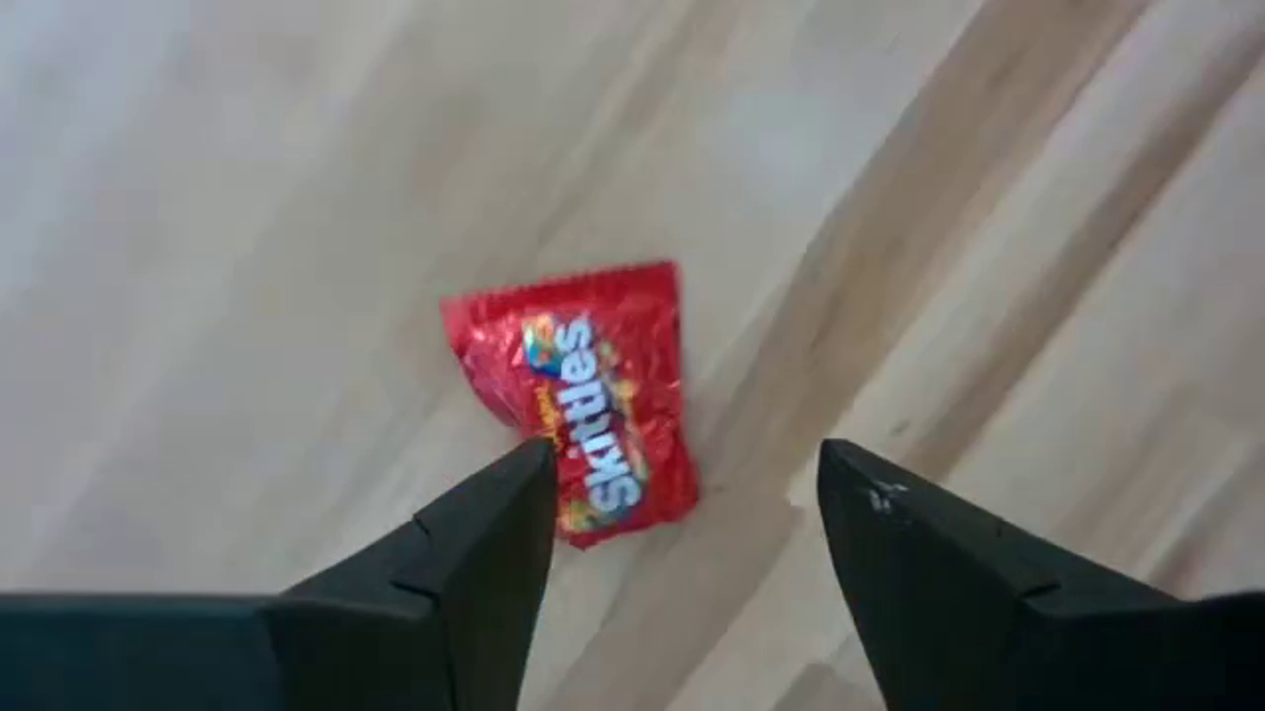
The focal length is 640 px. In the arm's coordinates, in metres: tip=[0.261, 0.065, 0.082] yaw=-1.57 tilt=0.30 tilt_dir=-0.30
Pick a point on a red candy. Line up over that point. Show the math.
Red candy: at (588, 403)
Where the gripper would land: (646, 406)
Gap right in the picture ≈ -0.018 m
Gap up in the picture ≈ 0.002 m
Picture right, in the arm's axes = (cos(yaw), sin(yaw)) = (cos(-1.57), sin(-1.57)) = (0.001, -1.000)
Picture up, in the arm's axes = (-sin(yaw), cos(yaw)) = (1.000, 0.001)
Move = gap right * picture right + gap up * picture up = -0.018 * (0.001, -1.000) + 0.002 * (1.000, 0.001) = (0.002, 0.018) m
Goal = tip + move = (0.261, 0.065) + (0.002, 0.018) = (0.263, 0.083) m
Distance to move = sqrt(0.002^2 + 0.018^2) = 0.018 m
Already lined up (within 0.02 m)? 0.018 < 0.02, so yes
